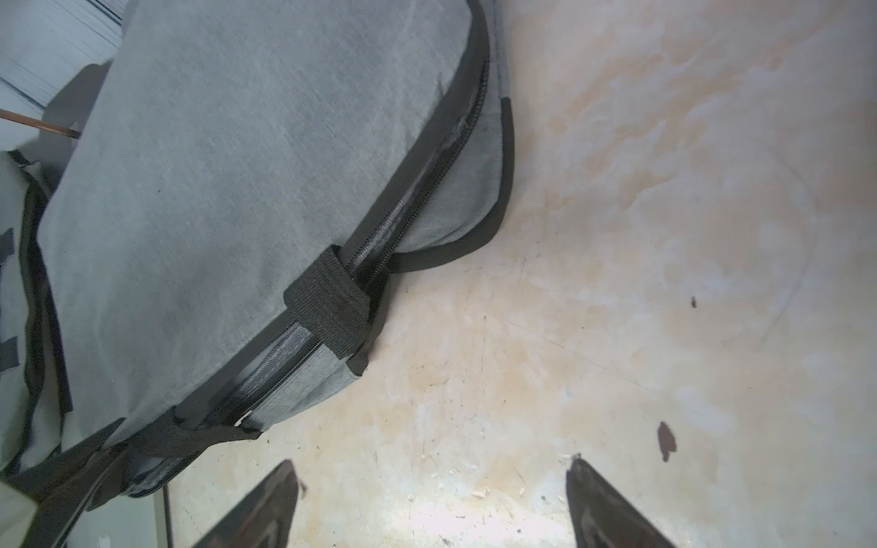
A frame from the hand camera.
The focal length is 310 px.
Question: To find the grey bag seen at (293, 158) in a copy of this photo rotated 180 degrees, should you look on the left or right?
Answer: Right.

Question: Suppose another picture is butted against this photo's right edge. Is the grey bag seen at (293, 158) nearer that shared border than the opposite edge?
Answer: No.

